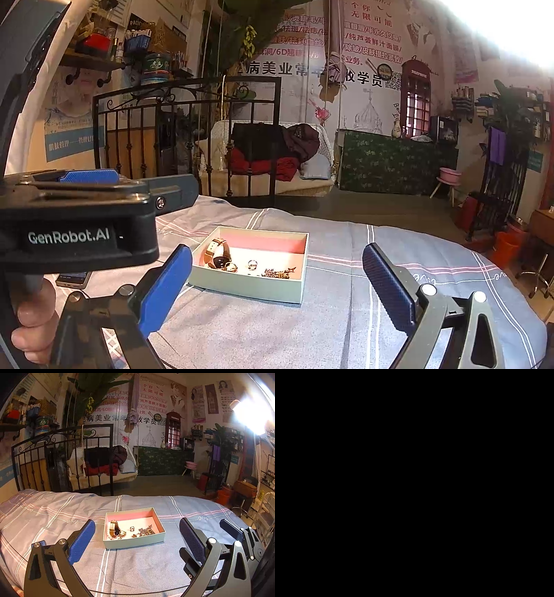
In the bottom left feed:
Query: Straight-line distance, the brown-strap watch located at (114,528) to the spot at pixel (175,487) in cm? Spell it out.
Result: two hundred centimetres
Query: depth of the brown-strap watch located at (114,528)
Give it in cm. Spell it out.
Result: thirty-four centimetres
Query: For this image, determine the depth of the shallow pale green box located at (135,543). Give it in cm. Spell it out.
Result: thirty-one centimetres
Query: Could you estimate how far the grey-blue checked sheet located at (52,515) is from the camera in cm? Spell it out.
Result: thirty-nine centimetres
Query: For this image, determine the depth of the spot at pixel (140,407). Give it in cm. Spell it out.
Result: two hundred thirty-one centimetres
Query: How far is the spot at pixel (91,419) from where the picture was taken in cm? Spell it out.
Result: two hundred six centimetres
